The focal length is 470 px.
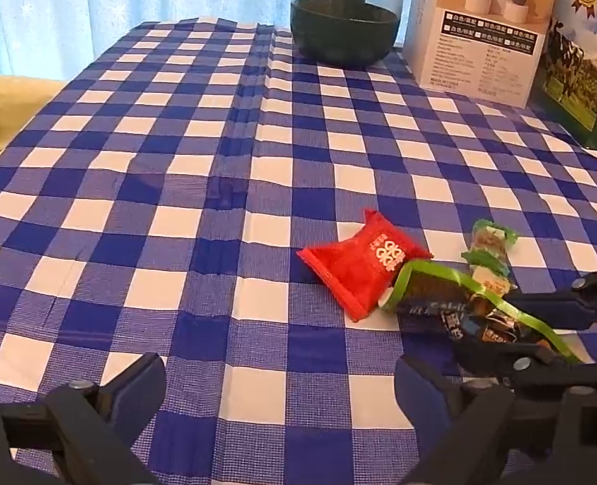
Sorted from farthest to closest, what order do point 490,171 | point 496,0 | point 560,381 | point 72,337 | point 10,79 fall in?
point 10,79 → point 496,0 → point 490,171 → point 72,337 → point 560,381

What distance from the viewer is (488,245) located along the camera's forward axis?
27.0 cm

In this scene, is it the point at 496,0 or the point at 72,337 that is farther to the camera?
the point at 496,0

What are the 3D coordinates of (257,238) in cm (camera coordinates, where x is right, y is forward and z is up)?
(-2.3, 26.9, 0.2)

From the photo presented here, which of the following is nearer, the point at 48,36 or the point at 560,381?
the point at 560,381

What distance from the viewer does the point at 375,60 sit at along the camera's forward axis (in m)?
0.506

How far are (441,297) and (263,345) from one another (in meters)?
0.088

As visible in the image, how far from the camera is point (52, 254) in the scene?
0.239 meters

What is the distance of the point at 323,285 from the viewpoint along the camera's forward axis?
24.7 centimetres

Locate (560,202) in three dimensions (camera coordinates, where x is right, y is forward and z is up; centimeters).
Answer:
(21.2, 33.8, 3.3)

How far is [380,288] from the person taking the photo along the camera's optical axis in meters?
0.234

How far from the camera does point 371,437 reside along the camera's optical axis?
18.5 cm

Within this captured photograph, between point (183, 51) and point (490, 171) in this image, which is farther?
point (183, 51)

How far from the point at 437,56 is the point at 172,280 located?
1.250 feet

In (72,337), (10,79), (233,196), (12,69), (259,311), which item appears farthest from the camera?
(12,69)

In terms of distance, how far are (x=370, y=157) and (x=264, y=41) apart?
0.937 feet

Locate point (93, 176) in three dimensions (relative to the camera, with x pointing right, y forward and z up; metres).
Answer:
(-0.138, 0.295, 0.045)

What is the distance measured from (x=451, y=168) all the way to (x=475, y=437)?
30.3 cm

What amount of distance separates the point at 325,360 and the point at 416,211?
0.445ft

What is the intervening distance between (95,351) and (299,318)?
3.90 inches

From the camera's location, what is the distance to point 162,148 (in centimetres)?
32.7

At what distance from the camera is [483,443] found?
7.2 cm

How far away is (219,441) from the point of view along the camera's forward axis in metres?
0.176
